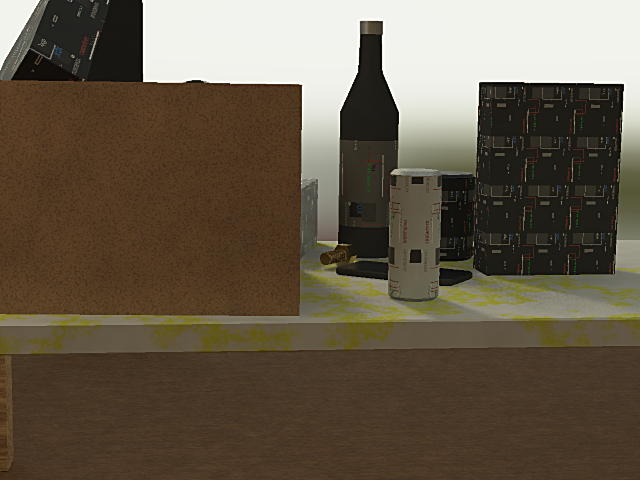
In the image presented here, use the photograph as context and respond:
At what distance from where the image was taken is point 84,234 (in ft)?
3.546

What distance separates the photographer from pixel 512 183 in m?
1.336

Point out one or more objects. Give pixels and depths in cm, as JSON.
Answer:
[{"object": "box", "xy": [547, 178], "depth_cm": 134.1}, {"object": "bottle", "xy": [367, 151], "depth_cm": 145.0}]

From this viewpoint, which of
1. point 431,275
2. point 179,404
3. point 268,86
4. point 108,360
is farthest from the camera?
point 108,360

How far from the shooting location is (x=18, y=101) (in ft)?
3.484

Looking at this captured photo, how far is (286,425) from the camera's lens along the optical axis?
3.491 meters

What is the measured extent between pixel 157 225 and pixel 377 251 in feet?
1.477

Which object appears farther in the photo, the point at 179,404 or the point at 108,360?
the point at 108,360

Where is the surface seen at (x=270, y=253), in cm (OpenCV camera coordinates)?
(-4.7, 1.3, 108.9)

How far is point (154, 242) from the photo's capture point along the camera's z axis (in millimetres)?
1084

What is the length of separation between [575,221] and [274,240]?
0.436 metres

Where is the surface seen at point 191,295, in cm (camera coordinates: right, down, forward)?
(-12.2, 5.3, 109.2)

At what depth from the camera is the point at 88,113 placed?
1066 mm

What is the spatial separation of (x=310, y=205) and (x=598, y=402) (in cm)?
251.7

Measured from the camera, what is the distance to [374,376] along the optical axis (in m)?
4.092

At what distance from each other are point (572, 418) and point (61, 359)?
188.6 centimetres

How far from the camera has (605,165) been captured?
1.349 m

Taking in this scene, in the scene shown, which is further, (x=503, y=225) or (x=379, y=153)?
(x=379, y=153)
